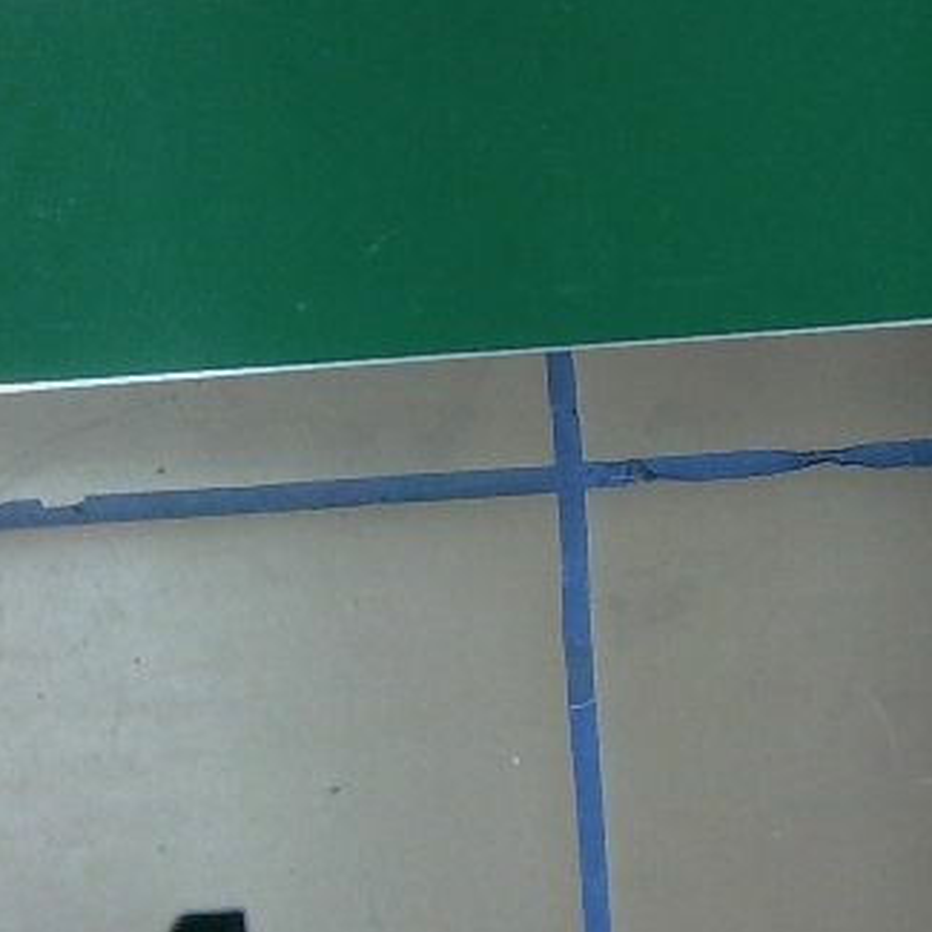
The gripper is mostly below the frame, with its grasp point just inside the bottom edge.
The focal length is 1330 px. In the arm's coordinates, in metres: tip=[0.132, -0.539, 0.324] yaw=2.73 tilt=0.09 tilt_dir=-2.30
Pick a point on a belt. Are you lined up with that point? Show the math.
Belt: pixel (486, 107)
Going straight down, the gripper lands at: (558, 588)
Gap right in the picture: about -0.021 m
Gap up in the picture: about 0.156 m
Picture right, in the arm's axes = (cos(yaw), sin(yaw)) = (cos(2.73), sin(2.73)) = (-0.916, 0.400)
Picture up, in the arm's axes = (-sin(yaw), cos(yaw)) = (-0.400, -0.916)
Move = gap right * picture right + gap up * picture up = -0.021 * (-0.916, 0.400) + 0.156 * (-0.400, -0.916) = (-0.043, -0.151) m
Target = tip + move = (0.132, -0.539) + (-0.043, -0.151) = (0.089, -0.690) m
Distance to move = sqrt((-0.043)^2 + (-0.151)^2) = 0.157 m
Lined up (within 0.02 m)? 0.157 >= 0.02, so no
